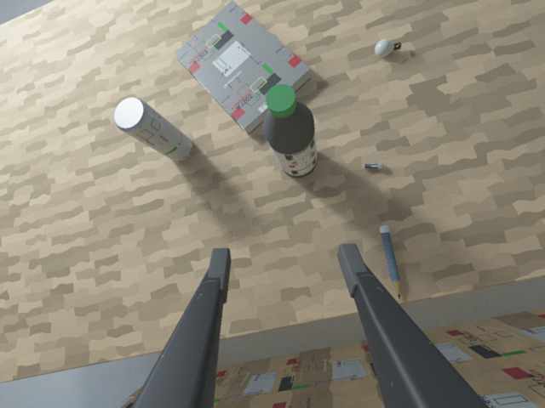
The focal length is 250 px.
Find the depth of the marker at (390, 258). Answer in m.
0.368
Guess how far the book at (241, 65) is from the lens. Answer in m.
0.459
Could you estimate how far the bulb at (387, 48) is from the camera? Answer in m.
0.414
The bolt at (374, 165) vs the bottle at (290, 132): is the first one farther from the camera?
yes
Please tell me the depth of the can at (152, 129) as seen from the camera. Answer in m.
0.370
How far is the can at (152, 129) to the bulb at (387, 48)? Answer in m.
0.394
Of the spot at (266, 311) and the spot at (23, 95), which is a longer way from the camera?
spot at (23, 95)
